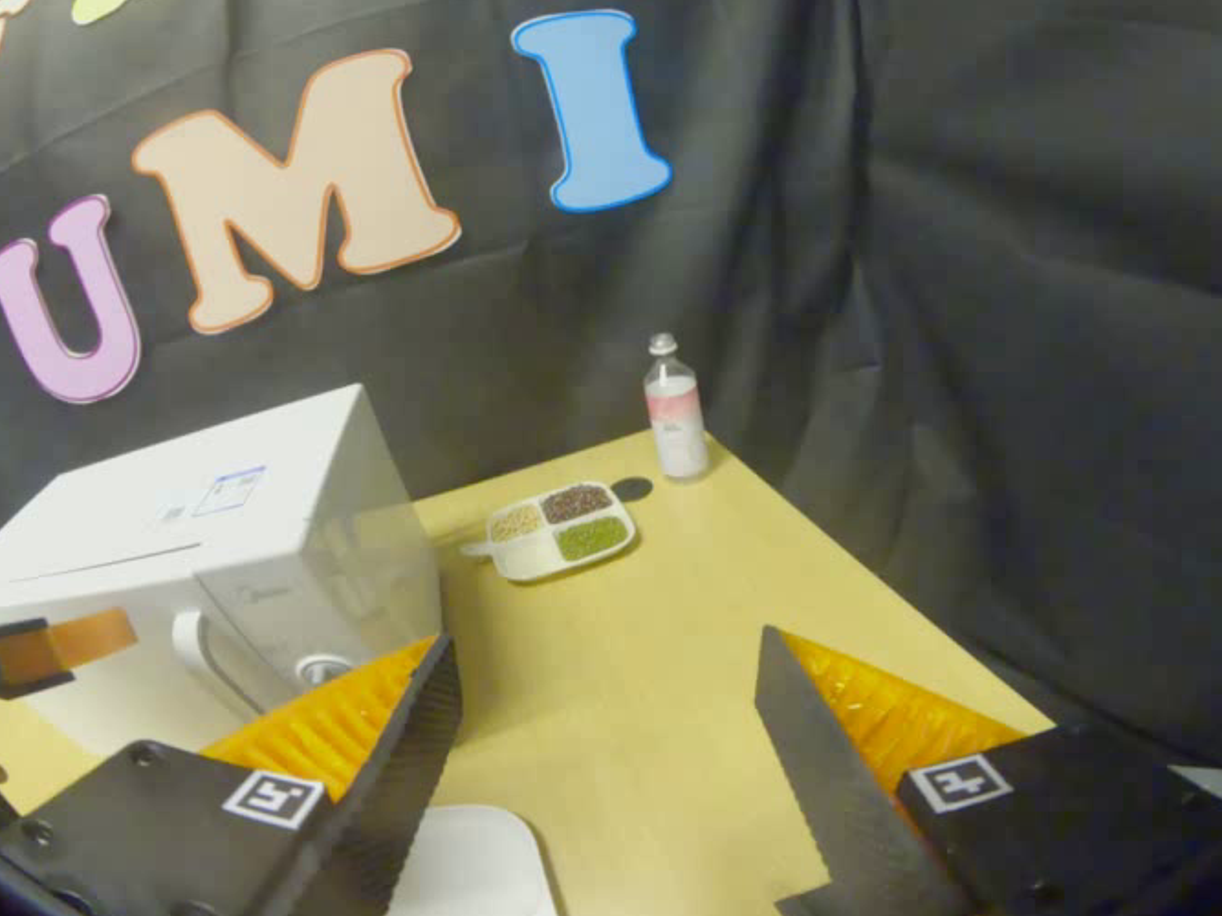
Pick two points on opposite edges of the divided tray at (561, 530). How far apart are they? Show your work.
True size ≈ 17.2 cm
Edges: (486, 555), (626, 511)
Size in pixels = sqrt((626 - 486)^2 + (555 - 511)^2) = 147 px
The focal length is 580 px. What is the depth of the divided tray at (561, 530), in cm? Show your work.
Depth = focal length * true size / size in pixels = 580 * 17.2 / 147 = 67.9 cm
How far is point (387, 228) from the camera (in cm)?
67.4
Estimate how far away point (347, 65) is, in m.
0.58
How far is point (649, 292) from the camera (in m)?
0.81
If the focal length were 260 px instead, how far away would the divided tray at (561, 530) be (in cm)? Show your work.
Depth = focal length * true size / size in pixels = 260 * 17.2 / 147 = 30.4 cm
